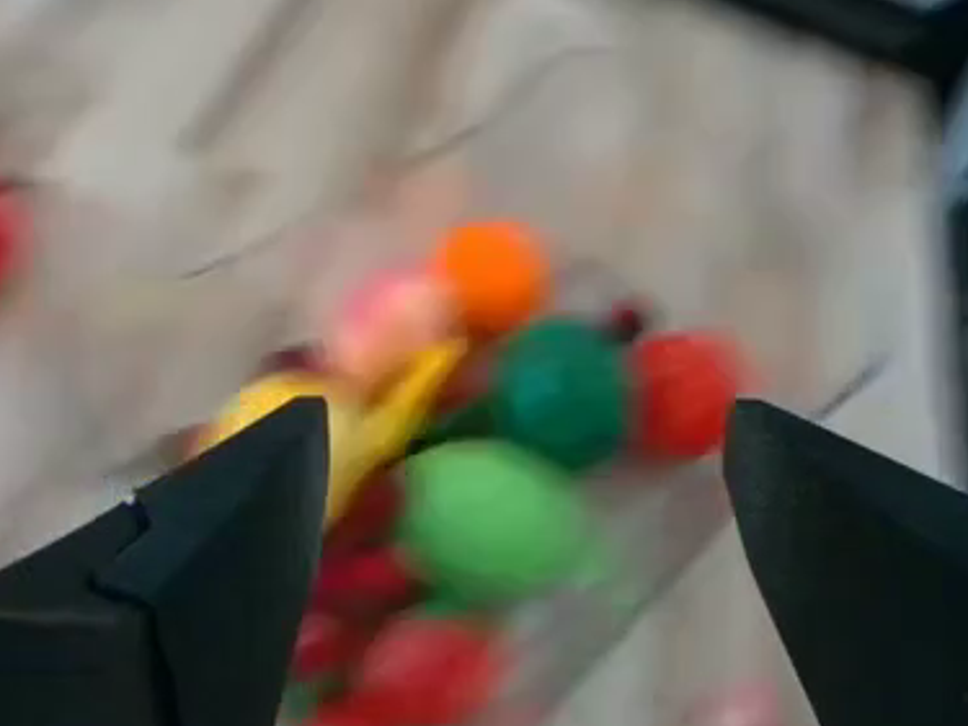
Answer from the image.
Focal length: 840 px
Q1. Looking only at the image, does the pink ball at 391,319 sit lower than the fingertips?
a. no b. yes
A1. a

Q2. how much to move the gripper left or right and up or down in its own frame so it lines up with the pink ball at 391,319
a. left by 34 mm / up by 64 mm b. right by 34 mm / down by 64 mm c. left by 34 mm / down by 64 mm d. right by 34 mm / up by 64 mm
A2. c

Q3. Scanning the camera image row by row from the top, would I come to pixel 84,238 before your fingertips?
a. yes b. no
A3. a

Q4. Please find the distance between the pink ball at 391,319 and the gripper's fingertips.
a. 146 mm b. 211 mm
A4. b

